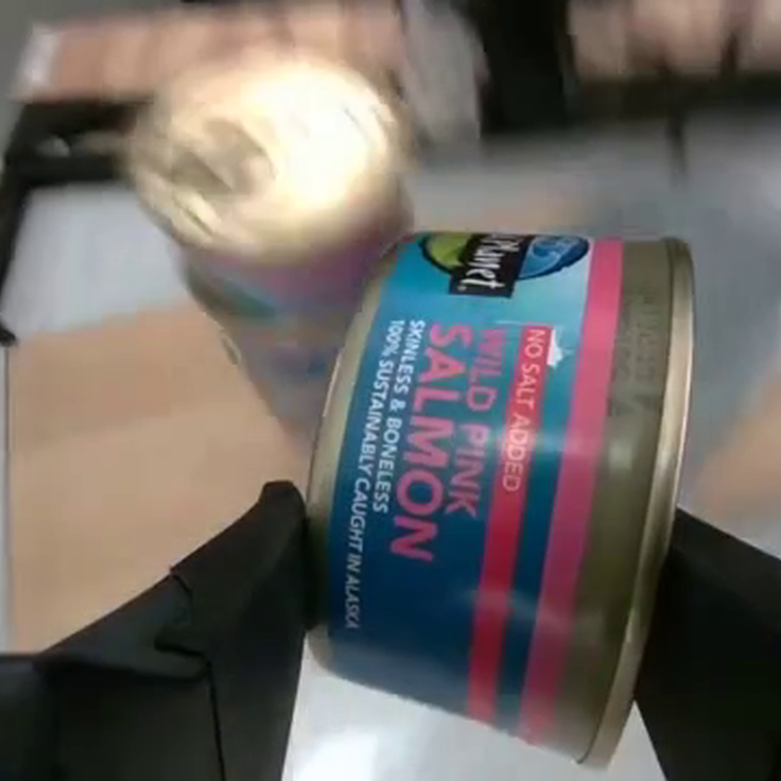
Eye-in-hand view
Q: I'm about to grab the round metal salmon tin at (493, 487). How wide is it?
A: roughly 4.4 centimetres
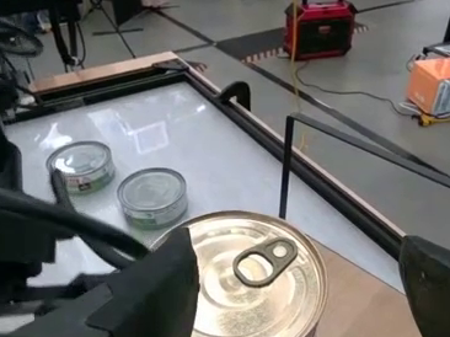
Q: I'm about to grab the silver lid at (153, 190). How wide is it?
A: roughly 8.4 centimetres
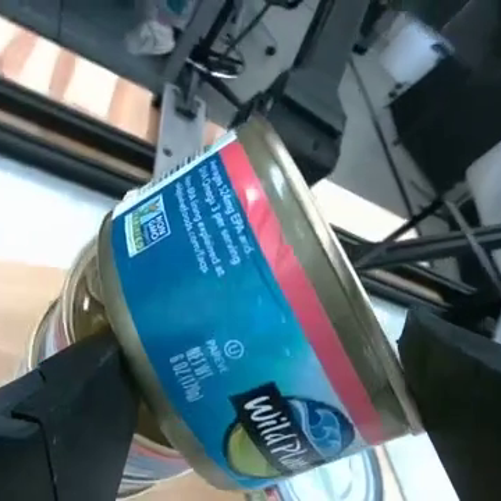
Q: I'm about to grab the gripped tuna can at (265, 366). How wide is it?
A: roughly 4.7 centimetres
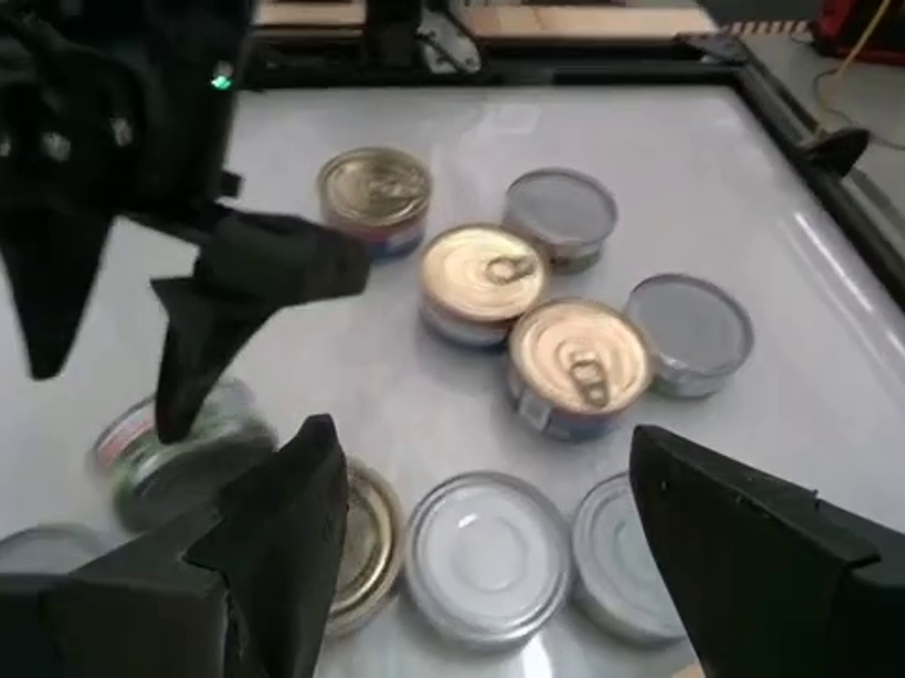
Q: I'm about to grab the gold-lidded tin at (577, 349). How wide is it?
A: roughly 8.4 centimetres
